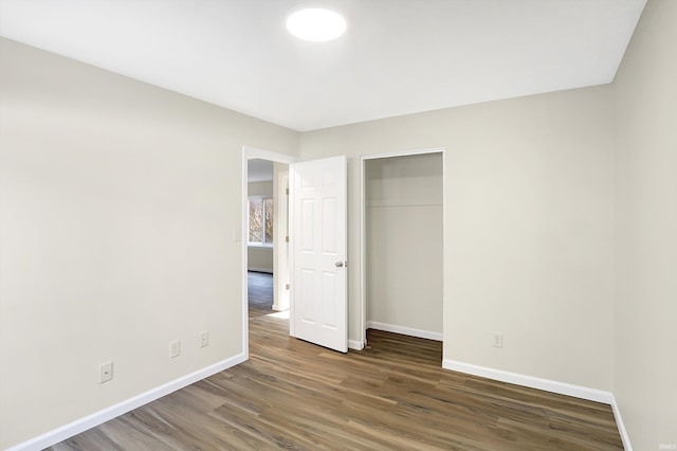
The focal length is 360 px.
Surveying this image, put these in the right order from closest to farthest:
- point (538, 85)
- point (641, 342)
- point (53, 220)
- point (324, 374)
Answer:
point (641, 342) < point (53, 220) < point (538, 85) < point (324, 374)

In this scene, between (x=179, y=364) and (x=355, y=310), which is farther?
(x=355, y=310)

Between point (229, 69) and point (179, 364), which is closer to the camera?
point (229, 69)

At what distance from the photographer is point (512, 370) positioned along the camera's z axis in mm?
3039

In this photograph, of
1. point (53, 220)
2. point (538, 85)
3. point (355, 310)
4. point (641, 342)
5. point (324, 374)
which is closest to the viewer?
point (641, 342)

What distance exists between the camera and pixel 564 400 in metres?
2.74

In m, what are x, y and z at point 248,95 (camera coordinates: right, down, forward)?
(-0.76, -1.08, 2.98)

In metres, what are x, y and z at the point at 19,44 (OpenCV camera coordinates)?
(-1.85, -1.05, 2.07)

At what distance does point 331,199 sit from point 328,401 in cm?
198

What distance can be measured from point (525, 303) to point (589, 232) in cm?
74

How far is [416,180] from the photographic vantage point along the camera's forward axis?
4.29 m

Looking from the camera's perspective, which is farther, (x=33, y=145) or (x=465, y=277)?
(x=465, y=277)

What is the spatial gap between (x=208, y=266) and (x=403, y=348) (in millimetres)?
2219

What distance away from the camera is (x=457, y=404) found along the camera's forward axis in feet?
8.84

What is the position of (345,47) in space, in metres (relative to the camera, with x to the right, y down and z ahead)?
(0.04, -1.06, 2.12)

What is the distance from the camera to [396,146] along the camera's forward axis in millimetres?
3617

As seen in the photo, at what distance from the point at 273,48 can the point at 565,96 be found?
2.28 meters

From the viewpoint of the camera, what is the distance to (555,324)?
2.86 metres

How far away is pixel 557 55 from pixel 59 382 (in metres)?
3.75

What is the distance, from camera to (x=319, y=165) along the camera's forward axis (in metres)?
3.95

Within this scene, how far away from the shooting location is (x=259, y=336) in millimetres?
4277

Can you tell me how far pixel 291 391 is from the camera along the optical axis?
115 inches

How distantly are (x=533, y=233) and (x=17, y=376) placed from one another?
3.67 metres
